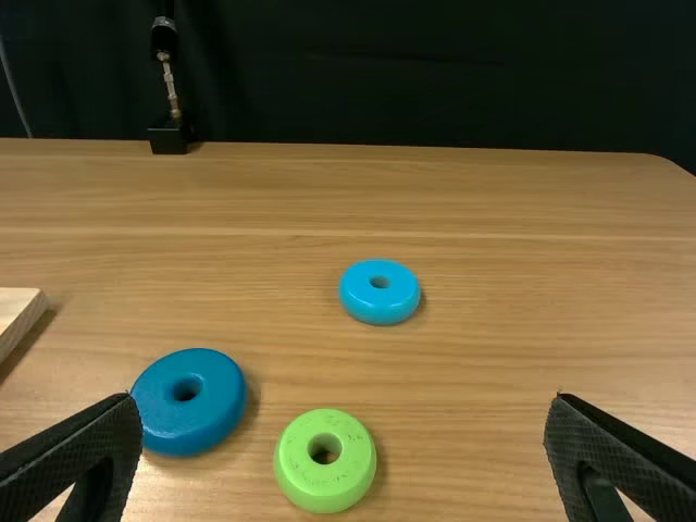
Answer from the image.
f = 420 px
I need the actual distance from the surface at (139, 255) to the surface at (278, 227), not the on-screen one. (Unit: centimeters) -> About 13.1 cm.
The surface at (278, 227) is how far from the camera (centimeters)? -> I'd say 42.3 cm.
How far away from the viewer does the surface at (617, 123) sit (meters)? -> Around 0.657 m.
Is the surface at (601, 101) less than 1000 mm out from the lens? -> yep
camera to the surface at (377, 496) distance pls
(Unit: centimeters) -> Estimated at 21.8 cm.
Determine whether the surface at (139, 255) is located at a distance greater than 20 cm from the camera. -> yep
